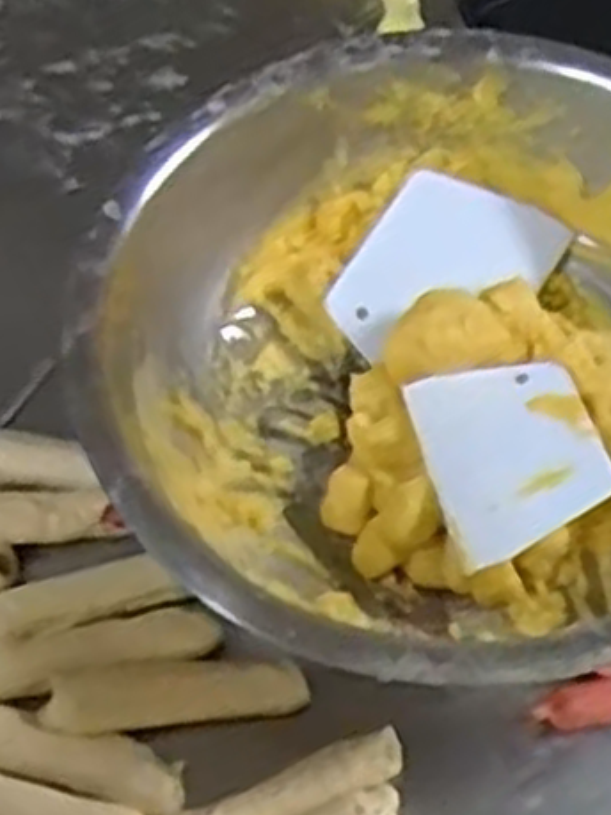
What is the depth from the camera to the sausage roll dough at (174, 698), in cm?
61.4
